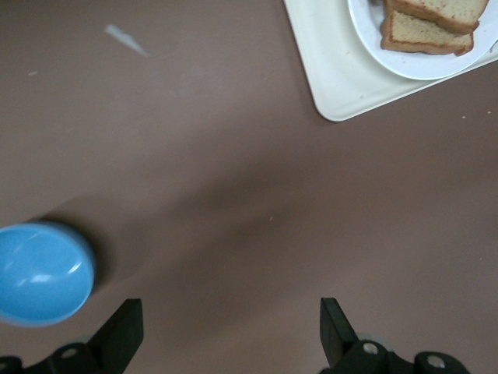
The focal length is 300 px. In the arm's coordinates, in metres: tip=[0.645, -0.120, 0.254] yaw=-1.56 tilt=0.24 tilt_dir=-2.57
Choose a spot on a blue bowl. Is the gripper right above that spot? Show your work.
Blue bowl: pixel (47, 261)
Where the gripper would land: (218, 179)
Offset right in the picture ≈ -0.236 m
Offset up in the picture ≈ -0.098 m
Picture right, in the arm's axes = (cos(yaw), sin(yaw)) = (cos(-1.56), sin(-1.56)) = (0.011, -1.000)
Picture up, in the arm's axes = (-sin(yaw), cos(yaw)) = (1.000, 0.011)
Move = offset right × picture right + offset up × picture up = -0.236 × (0.011, -1.000) + (-0.098) × (1.000, 0.011) = (-0.101, 0.235) m
Target = tip + move = (0.645, -0.120) + (-0.101, 0.235) = (0.544, 0.115) m
Length of the move = √((-0.101)² + 0.235²) = 0.256 m
Lined up (within 0.02 m)? 0.256 ≥ 0.02, so no
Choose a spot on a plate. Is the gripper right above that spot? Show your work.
Plate: pixel (422, 66)
Where the gripper would land: (218, 179)
Offset right in the picture ≈ 0.292 m
Offset up in the picture ≈ 0.147 m
Picture right, in the arm's axes = (cos(yaw), sin(yaw)) = (cos(-1.56), sin(-1.56)) = (0.011, -1.000)
Picture up, in the arm's axes = (-sin(yaw), cos(yaw)) = (1.000, 0.011)
Move = offset right × picture right + offset up × picture up = 0.292 × (0.011, -1.000) + 0.147 × (1.000, 0.011) = (0.150, -0.290) m
Target = tip + move = (0.645, -0.120) + (0.150, -0.290) = (0.795, -0.410) m
Length of the move = √(0.150² + (-0.290)²) = 0.326 m
Lined up (within 0.02 m)? 0.326 ≥ 0.02, so no
